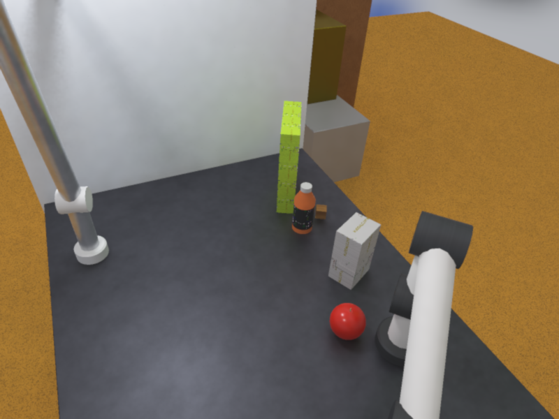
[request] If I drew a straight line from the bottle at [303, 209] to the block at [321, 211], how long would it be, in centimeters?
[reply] Estimated: 10.7 cm.
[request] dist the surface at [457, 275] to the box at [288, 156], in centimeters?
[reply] That's roughly 154.7 cm.
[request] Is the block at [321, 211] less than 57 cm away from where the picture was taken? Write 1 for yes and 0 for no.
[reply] 0
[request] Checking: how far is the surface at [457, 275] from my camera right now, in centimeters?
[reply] About 223.4 cm.
